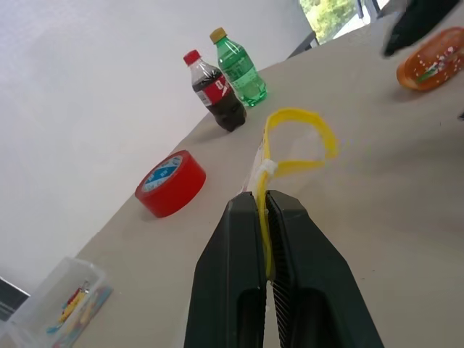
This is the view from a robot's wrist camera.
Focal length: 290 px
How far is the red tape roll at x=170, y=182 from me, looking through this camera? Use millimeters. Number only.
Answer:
427
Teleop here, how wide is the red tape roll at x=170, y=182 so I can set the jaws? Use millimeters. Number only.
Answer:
108
